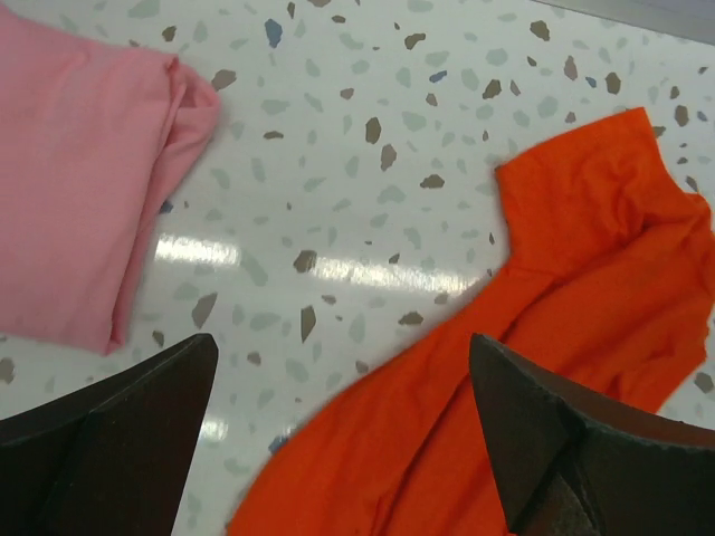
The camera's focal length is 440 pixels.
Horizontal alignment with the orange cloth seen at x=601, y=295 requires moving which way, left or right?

Right.

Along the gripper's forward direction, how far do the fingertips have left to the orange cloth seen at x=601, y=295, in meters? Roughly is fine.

0.13 meters.

